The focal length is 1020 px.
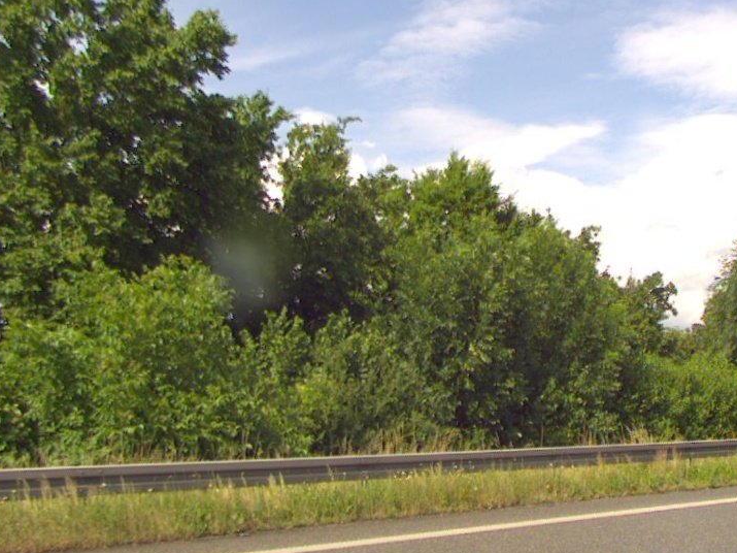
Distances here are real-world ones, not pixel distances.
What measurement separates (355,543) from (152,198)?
34.6ft

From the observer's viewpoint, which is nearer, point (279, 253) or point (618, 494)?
point (618, 494)

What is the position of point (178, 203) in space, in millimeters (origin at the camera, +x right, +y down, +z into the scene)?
(-3481, -1267, 18972)

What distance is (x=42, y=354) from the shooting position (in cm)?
1367

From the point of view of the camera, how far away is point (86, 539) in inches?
391

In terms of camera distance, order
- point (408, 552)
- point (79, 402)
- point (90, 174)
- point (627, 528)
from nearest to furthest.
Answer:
point (408, 552) → point (627, 528) → point (79, 402) → point (90, 174)

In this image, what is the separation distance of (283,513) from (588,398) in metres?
10.7

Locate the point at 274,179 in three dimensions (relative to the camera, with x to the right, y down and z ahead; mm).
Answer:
(-2333, -2288, 25656)

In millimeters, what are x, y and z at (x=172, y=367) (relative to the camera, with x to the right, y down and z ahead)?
(-2769, 1237, 14358)

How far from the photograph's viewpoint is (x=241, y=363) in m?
18.4

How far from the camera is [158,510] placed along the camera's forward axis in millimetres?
10810

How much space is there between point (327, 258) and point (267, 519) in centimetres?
1119

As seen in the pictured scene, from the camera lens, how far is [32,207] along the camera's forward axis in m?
18.9

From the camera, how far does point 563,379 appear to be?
21.2 metres

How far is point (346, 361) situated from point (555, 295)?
6.60 metres

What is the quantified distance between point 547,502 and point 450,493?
59.1 inches

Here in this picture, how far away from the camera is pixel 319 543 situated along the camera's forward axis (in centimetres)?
1012

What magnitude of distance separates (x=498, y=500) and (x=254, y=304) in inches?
353

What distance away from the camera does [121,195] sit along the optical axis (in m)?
20.9

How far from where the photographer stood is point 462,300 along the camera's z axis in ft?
63.9

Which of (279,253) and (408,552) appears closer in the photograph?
(408,552)

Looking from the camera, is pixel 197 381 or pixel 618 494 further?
pixel 618 494

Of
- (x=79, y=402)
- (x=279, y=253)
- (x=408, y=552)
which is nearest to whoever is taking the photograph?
(x=408, y=552)
